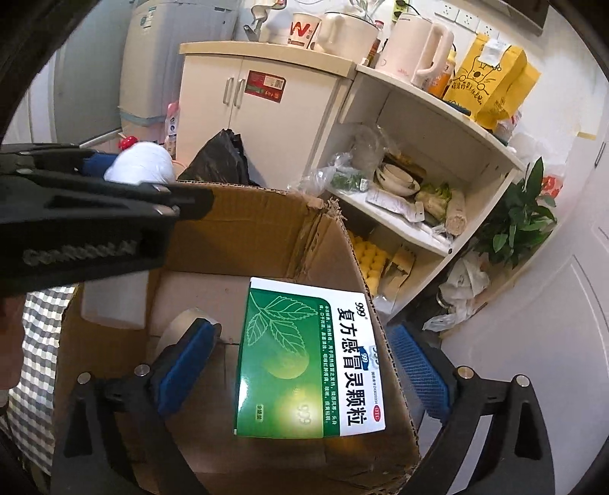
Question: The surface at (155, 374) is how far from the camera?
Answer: 67 millimeters

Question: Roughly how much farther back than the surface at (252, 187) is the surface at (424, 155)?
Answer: 548 millimeters

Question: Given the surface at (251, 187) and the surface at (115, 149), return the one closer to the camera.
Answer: the surface at (251, 187)

